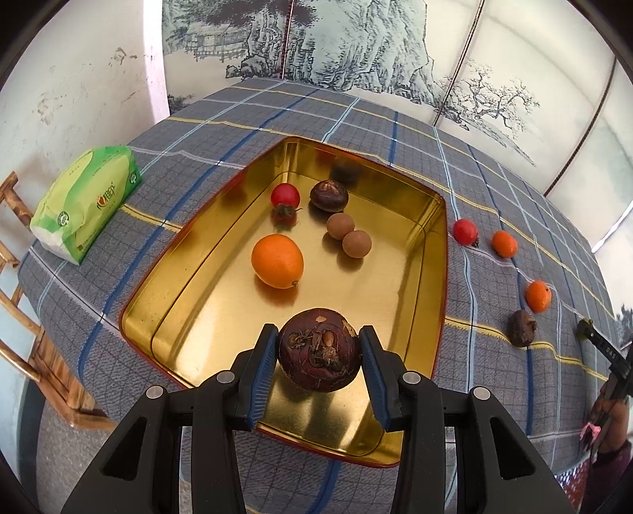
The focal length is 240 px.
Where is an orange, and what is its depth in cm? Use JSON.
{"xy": [277, 260], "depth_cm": 16.2}
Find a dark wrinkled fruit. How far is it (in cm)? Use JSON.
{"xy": [522, 333], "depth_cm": 17.6}
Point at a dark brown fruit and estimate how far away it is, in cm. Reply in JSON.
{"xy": [329, 195], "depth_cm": 22.1}
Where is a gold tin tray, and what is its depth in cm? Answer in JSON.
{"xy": [437, 245], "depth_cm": 19.5}
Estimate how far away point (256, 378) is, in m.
0.074
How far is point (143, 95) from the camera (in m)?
0.592
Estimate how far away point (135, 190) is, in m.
0.216
